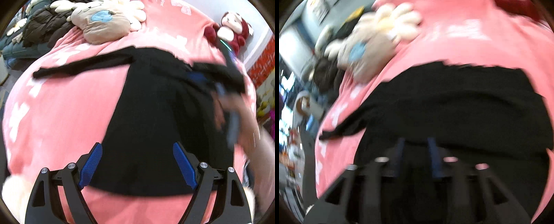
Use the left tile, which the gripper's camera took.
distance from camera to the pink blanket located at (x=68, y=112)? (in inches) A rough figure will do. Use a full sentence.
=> Relative to the camera, the pink blanket located at (x=68, y=112) sits at a depth of 8 inches.
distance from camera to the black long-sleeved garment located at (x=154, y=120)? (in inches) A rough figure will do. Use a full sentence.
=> Relative to the camera, the black long-sleeved garment located at (x=154, y=120) sits at a depth of 9 inches.
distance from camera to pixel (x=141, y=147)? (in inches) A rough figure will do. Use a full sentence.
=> Relative to the camera, pixel (x=141, y=147) sits at a depth of 7 inches.
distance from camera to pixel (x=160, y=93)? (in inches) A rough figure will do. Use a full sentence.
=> Relative to the camera, pixel (x=160, y=93) sits at a depth of 10 inches.
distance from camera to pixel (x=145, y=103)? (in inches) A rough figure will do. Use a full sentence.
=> Relative to the camera, pixel (x=145, y=103) sits at a depth of 9 inches.
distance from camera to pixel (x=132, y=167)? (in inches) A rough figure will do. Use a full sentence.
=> Relative to the camera, pixel (x=132, y=167) sits at a depth of 6 inches.
